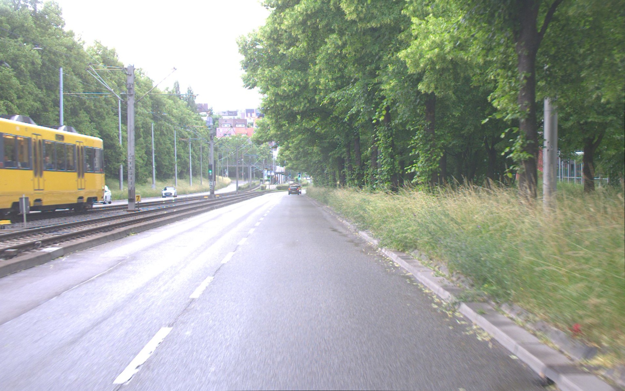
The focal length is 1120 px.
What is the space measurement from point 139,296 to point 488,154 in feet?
193

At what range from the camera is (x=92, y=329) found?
36.1 ft

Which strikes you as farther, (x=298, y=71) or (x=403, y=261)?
(x=298, y=71)

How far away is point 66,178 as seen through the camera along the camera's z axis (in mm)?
43937

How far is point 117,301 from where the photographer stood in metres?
13.7

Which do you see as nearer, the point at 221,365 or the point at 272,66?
the point at 221,365

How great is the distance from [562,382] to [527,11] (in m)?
9.54

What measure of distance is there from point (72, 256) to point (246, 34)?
95.0ft

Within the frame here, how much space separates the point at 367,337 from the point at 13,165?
92.4ft

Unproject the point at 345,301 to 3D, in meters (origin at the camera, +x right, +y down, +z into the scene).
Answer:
(0.44, 1.35, 13.82)

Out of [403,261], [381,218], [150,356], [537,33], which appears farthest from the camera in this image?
[381,218]

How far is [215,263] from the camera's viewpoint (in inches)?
784

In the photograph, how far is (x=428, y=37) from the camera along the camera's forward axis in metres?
23.5

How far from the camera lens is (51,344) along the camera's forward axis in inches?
397

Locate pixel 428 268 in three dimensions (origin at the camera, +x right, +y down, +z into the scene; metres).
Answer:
(1.89, 1.23, 17.83)

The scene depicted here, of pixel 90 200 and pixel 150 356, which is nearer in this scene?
pixel 150 356

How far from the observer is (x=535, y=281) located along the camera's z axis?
439 inches

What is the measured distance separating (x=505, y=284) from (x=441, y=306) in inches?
66.5

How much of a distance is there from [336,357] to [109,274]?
8.43m

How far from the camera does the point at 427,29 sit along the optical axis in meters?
23.5

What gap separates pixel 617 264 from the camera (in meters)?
8.65

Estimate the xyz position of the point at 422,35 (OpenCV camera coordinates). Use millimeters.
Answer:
(2517, -3504, 25155)

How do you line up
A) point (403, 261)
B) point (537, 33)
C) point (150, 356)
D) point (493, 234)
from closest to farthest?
point (150, 356) < point (493, 234) < point (537, 33) < point (403, 261)
